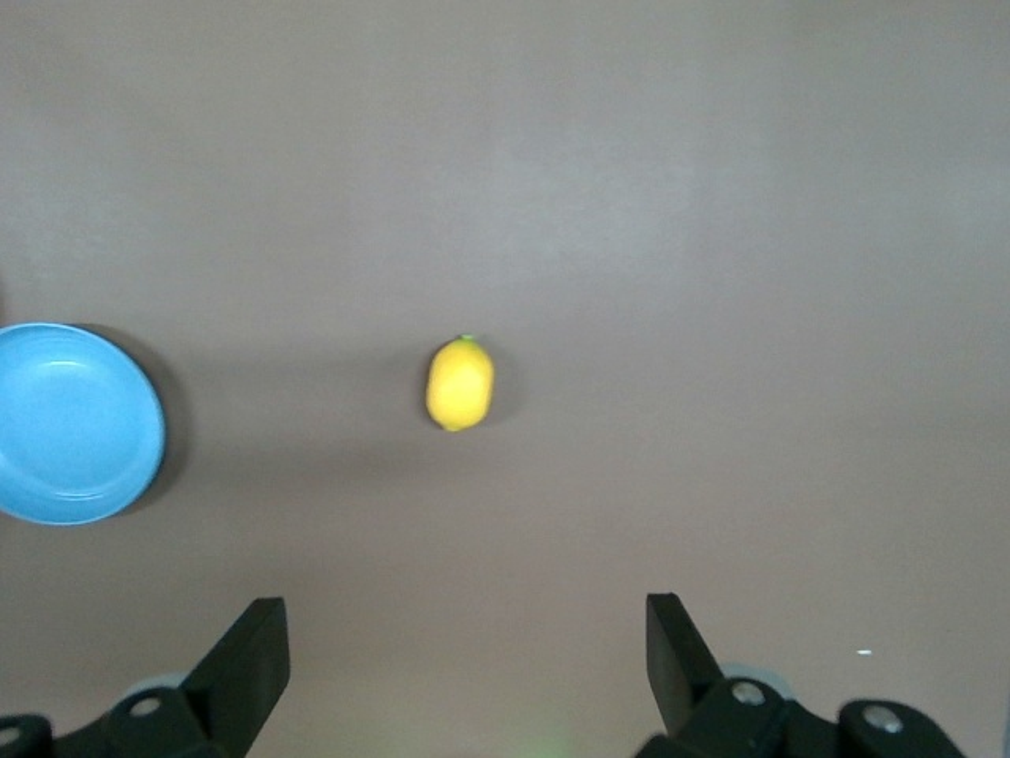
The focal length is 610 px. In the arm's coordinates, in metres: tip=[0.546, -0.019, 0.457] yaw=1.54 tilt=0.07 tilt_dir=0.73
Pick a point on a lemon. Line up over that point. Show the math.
Lemon: pixel (461, 378)
Spot straight below the gripper: (472, 375)
Offset right in the image ≈ -0.010 m
Offset up in the image ≈ -0.002 m
Image right, in the arm's axes = (cos(yaw), sin(yaw)) = (cos(1.54), sin(1.54)) = (0.031, 1.000)
Image up, in the arm's axes = (-sin(yaw), cos(yaw)) = (-1.000, 0.031)
Move = offset right × image right + offset up × image up = -0.010 × (0.031, 1.000) + (-0.002) × (-1.000, 0.031) = (0.002, -0.010) m
Goal = tip + move = (0.546, -0.019) + (0.002, -0.010) = (0.548, -0.029) m
Distance to move = √(0.002² + (-0.010)²) = 0.010 m
Lined up before the move (within 0.02 m)? 0.010 < 0.02, so yes
